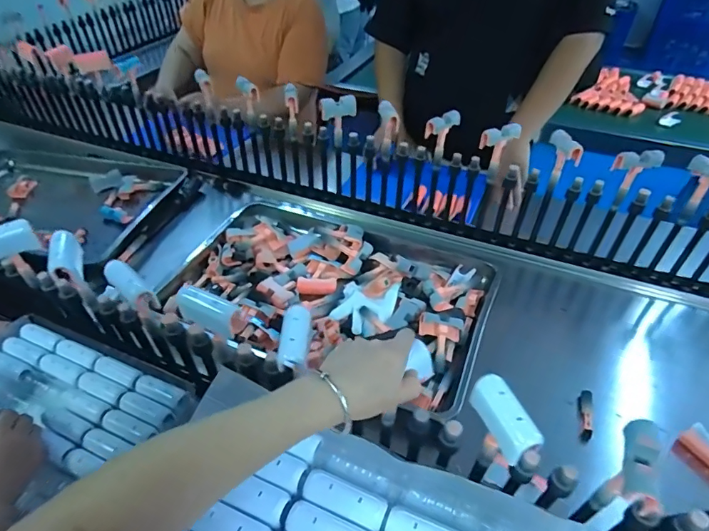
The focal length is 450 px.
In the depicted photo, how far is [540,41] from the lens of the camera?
3.550 ft

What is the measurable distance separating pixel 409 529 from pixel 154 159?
1268mm

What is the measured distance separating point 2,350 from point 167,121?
2.381ft

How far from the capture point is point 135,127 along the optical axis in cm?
123.4

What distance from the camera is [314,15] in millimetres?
1335

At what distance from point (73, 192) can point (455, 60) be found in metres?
1.205

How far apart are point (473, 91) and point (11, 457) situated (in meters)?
1.182

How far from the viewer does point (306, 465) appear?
408mm

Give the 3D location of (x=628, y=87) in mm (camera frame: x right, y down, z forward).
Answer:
(1057, -677, 1819)

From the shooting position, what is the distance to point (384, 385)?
0.393 m

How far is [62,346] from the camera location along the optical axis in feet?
2.222

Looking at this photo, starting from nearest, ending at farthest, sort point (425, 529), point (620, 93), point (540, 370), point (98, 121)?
point (425, 529), point (540, 370), point (98, 121), point (620, 93)

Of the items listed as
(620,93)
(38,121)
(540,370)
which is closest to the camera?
(540,370)

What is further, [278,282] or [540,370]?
[540,370]

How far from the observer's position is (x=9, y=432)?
20.13 inches

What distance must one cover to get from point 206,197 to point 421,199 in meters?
0.569

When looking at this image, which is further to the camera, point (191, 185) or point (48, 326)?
point (191, 185)

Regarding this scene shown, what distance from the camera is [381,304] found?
0.842m

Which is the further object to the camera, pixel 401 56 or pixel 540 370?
pixel 401 56

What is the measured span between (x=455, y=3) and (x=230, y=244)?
2.581ft

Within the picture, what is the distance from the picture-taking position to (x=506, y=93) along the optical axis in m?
1.147

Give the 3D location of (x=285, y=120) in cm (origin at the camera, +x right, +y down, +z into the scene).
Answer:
(-15.8, -32.6, 105.7)

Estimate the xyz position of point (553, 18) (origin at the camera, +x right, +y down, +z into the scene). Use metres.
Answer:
(0.439, -0.538, 1.052)
